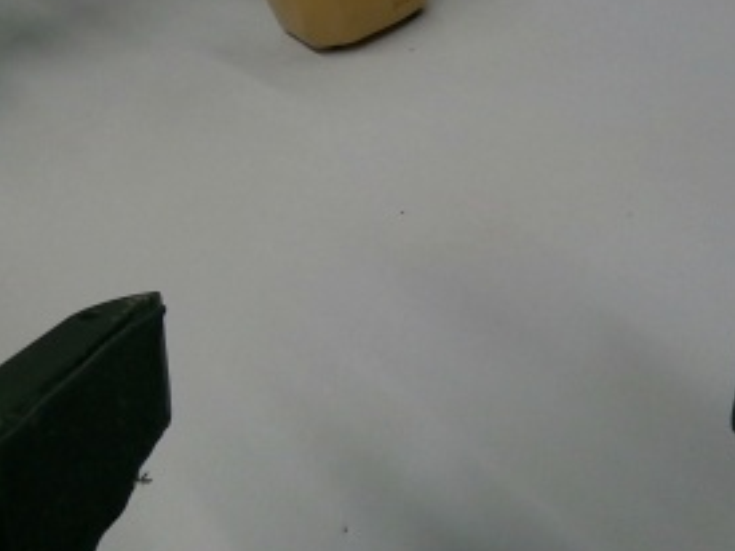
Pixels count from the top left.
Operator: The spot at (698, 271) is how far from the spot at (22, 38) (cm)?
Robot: 41.3 cm
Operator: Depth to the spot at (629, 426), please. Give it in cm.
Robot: 14.6 cm
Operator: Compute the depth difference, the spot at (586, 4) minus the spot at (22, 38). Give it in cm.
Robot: -10.8 cm
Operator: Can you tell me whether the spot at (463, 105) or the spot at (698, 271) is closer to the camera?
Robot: the spot at (698, 271)
